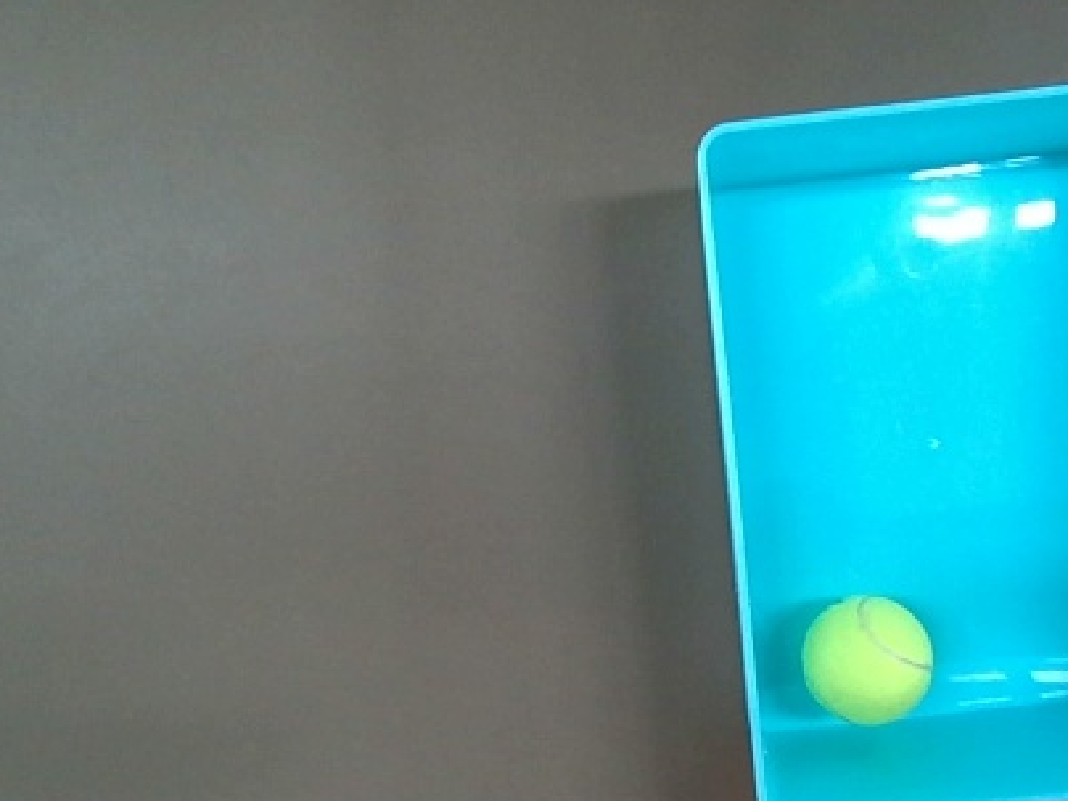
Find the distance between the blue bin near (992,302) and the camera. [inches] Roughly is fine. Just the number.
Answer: 21
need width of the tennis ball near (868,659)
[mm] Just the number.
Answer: 64
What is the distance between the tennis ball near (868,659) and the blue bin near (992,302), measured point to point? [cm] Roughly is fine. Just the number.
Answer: 20
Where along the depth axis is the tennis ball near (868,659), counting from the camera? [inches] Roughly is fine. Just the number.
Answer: 20
